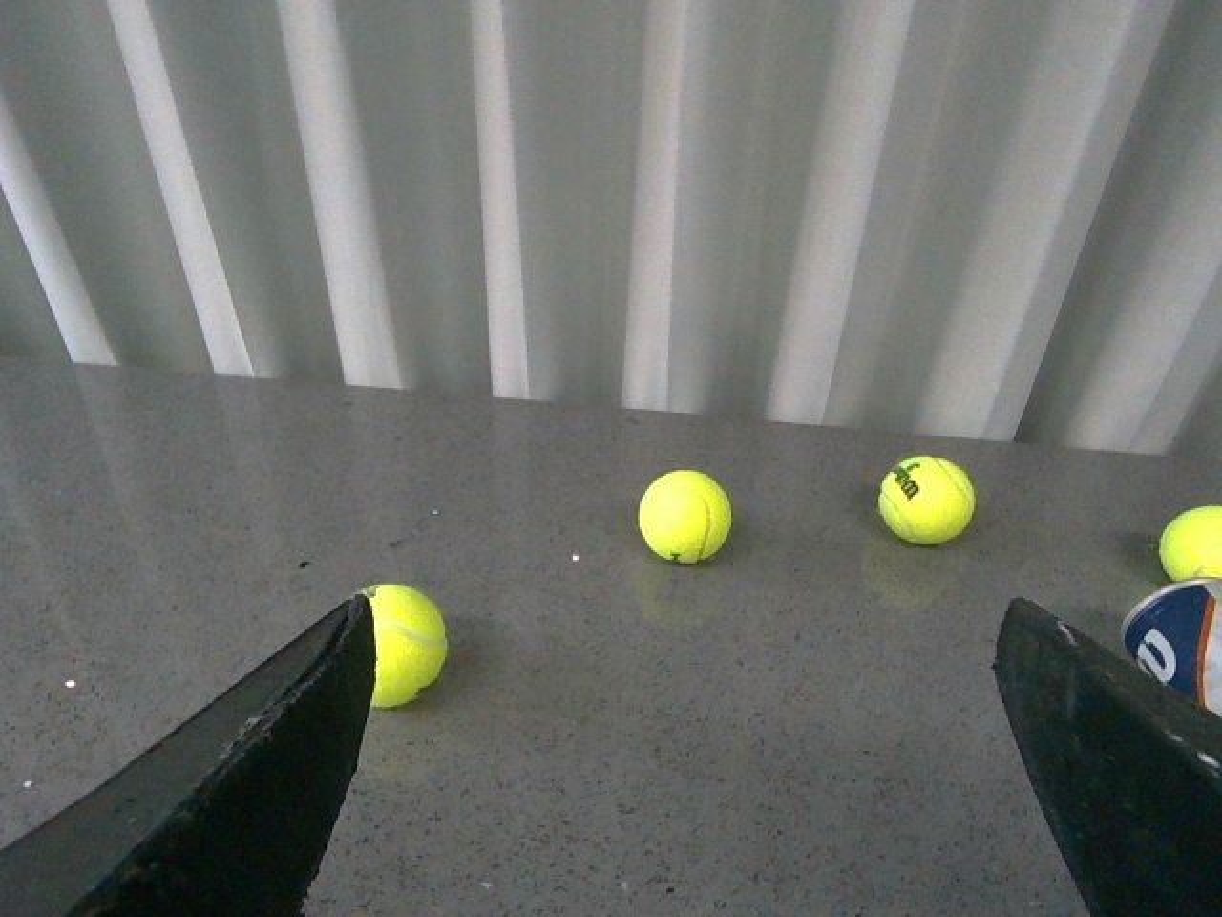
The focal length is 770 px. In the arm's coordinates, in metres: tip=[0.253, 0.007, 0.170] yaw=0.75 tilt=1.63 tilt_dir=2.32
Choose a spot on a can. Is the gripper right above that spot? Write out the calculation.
Can: pixel (1182, 640)
Where the gripper would land: below the image
Offset right in the image ~ 0.300 m
Offset up in the image ~ 0.237 m
Image right, in the arm's axes = (cos(yaw), sin(yaw)) = (cos(0.75), sin(0.75)) = (0.732, 0.682)
Image up, in the arm's axes = (-sin(yaw), cos(yaw)) = (-0.682, 0.732)
Move = offset right * image right + offset up * image up = 0.300 * (0.732, 0.682) + 0.237 * (-0.682, 0.732) = (0.058, 0.378) m
Goal = tip + move = (0.253, 0.007) + (0.058, 0.378) = (0.311, 0.385) m
Distance to move = sqrt(0.058**2 + 0.378**2) = 0.382 m
Lined up (within 0.02 m)? 0.382 >= 0.02, so no
